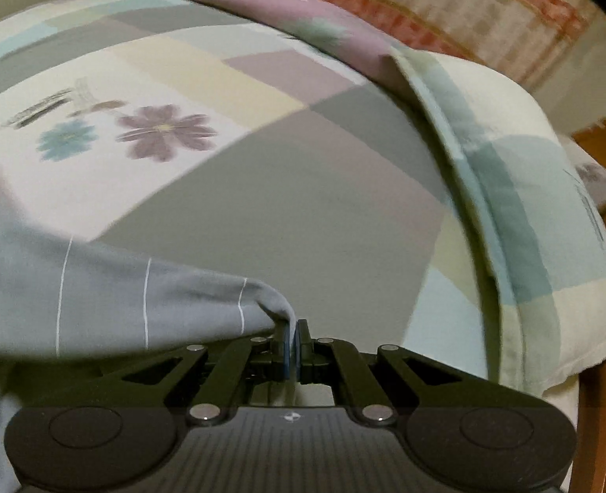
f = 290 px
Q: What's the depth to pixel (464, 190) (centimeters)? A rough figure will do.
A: Roughly 37 centimeters.
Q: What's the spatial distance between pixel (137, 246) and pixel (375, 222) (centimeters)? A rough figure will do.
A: I'd say 22 centimeters.
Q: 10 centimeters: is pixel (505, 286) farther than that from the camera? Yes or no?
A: yes
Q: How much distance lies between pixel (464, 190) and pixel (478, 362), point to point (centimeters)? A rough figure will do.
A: That's roughly 24 centimeters.
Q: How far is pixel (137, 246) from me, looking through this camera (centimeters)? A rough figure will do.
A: Roughly 18 centimeters from the viewpoint.
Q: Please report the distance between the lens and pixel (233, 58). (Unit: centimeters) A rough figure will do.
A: It's 41 centimeters away.
